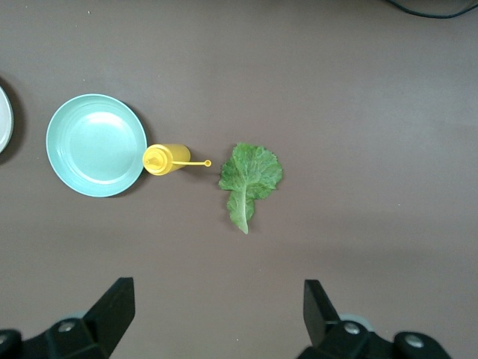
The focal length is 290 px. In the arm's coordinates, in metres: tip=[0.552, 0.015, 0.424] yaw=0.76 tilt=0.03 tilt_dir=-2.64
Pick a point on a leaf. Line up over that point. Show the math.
Leaf: pixel (251, 173)
Where the gripper would land: (239, 188)
Gap right in the picture ~ 0.023 m
Gap up in the picture ~ 0.030 m
Picture right, in the arm's axes = (cos(yaw), sin(yaw)) = (cos(0.76), sin(0.76)) = (0.725, 0.689)
Picture up, in the arm's axes = (-sin(yaw), cos(yaw)) = (-0.689, 0.725)
Move = gap right * picture right + gap up * picture up = 0.023 * (0.725, 0.689) + 0.030 * (-0.689, 0.725) = (-0.004, 0.038) m
Target = tip + move = (0.552, 0.015) + (-0.004, 0.038) = (0.548, 0.053) m
Length of the move = sqrt((-0.004)**2 + 0.038**2) = 0.038 m
Lined up to begin with (within 0.02 m)? 0.038 >= 0.02, so no
